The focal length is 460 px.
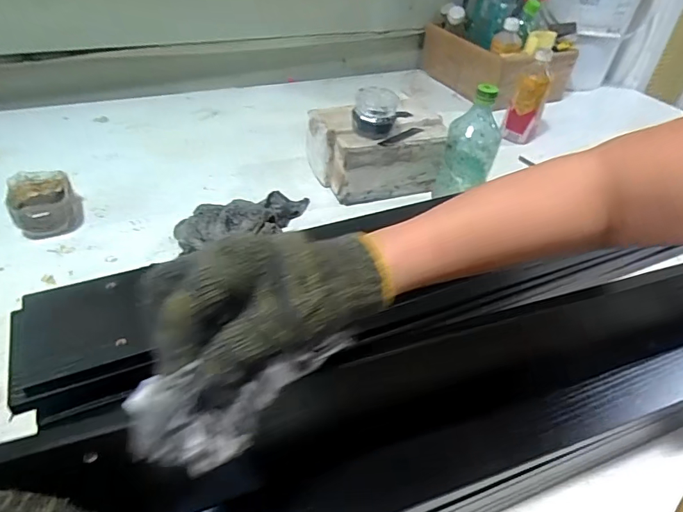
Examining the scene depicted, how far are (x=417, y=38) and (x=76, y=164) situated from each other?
97.0 centimetres

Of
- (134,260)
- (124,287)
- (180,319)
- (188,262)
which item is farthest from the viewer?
(134,260)

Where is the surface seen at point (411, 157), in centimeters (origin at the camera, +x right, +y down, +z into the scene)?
(11.3, -16.2, 75.3)

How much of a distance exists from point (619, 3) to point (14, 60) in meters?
1.371

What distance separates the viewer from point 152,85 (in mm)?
1093

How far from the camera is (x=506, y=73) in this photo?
108.2 cm

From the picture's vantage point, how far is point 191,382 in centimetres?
22.0

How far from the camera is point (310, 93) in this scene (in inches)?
46.66

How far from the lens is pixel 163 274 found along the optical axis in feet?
0.821

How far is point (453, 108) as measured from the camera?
1142mm

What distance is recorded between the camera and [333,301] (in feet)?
0.824

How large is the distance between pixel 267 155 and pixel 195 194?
18.4 centimetres

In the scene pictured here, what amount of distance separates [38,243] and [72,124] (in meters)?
0.375

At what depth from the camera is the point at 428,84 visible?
123.0 cm

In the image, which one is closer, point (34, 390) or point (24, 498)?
point (24, 498)

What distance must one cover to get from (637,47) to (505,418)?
4.258 feet

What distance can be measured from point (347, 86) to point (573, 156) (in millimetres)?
978

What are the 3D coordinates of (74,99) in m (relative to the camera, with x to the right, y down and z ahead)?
(-0.595, -0.349, 1.029)

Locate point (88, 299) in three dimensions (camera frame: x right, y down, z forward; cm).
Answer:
(-21.4, 3.7, 39.2)

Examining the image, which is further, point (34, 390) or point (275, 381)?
point (34, 390)

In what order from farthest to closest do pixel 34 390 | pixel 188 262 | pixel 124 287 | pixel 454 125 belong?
pixel 454 125
pixel 124 287
pixel 34 390
pixel 188 262

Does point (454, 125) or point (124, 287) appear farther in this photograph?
point (454, 125)

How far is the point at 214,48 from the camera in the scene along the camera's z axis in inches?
42.65
